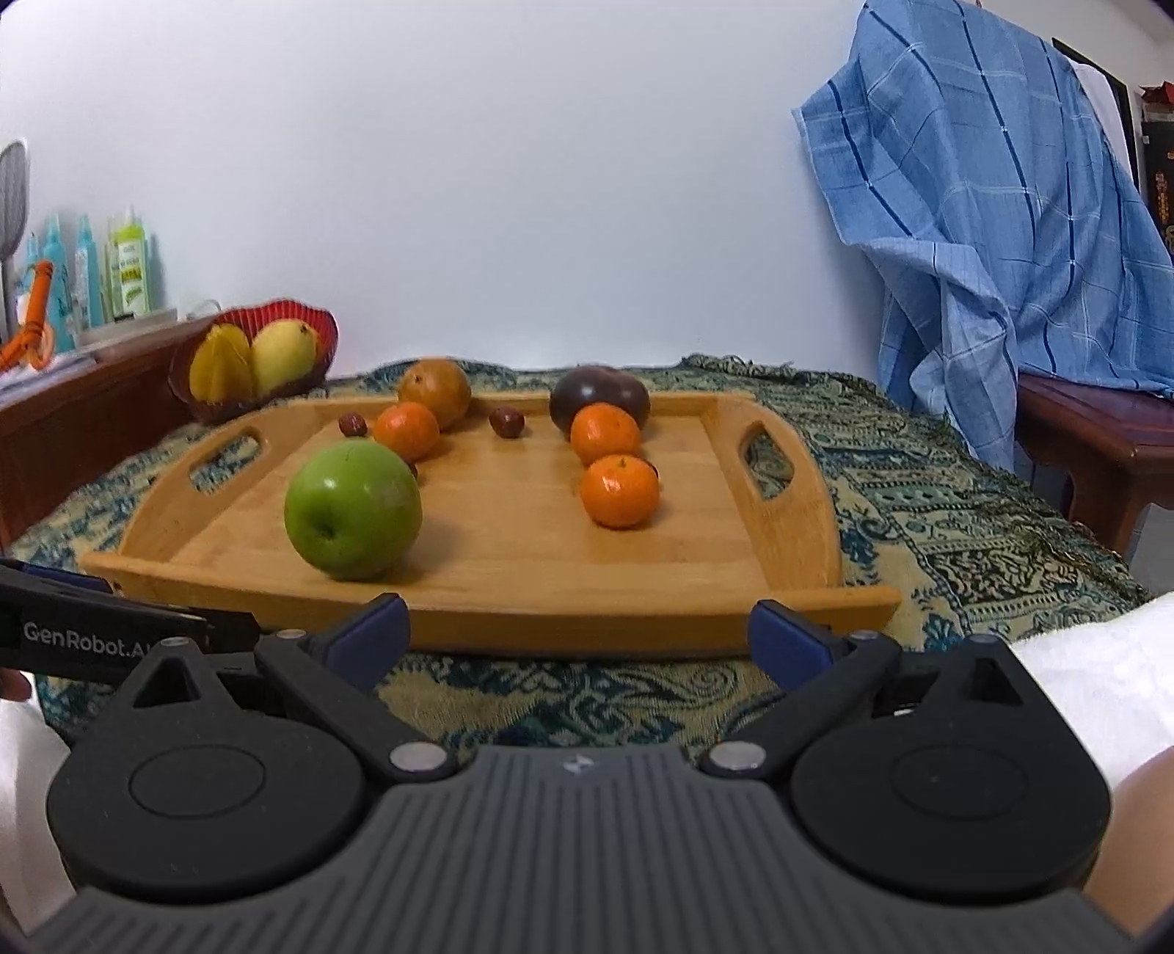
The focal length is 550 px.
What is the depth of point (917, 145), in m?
0.533
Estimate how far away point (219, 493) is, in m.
0.287
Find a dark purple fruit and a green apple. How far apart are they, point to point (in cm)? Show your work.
Dark purple fruit: pixel (599, 397), depth ≈ 34.0 cm
Green apple: pixel (354, 511), depth ≈ 19.8 cm
Gap in the image plane ≈ 11.5 cm
Depth gap = 34.0 - 19.8 = 14.2 cm
Total distance = √(gap in the image plane² + depth gap²) = √(11.5² + 14.2²) = 18.3 cm
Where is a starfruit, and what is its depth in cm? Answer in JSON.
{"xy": [221, 364], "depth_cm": 47.0}
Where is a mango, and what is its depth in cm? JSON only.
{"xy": [285, 354], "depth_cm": 51.1}
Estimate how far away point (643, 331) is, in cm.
75.2
